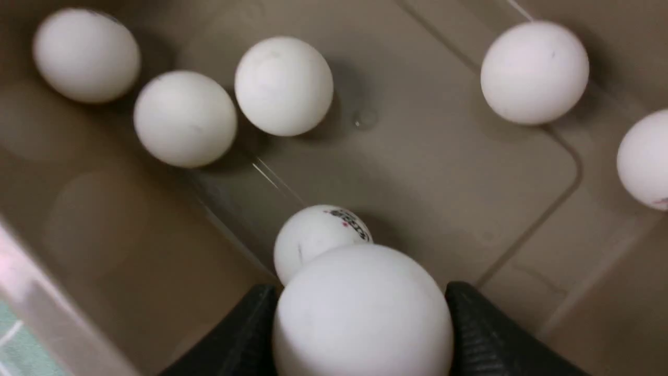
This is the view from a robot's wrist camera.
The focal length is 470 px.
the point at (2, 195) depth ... 13.3 cm.
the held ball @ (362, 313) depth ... 9.4 cm.
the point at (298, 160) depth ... 22.7 cm.
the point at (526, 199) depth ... 21.5 cm.
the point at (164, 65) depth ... 23.7 cm.
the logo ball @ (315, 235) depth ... 18.1 cm.
